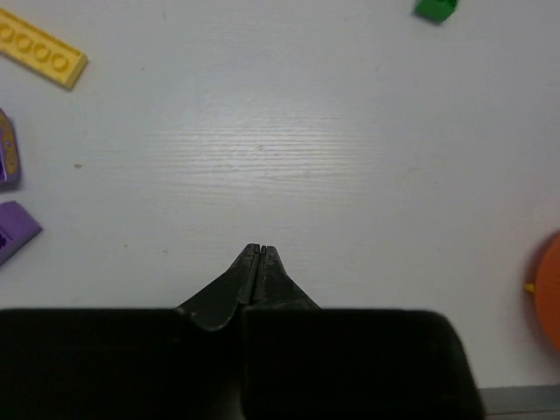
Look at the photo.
The axial distance from the jaws to the yellow brick at (x=24, y=43) is 8.2 inches.
The off-center distance of the yellow brick at (x=24, y=43) from the gripper centerline is 8.1 inches left.
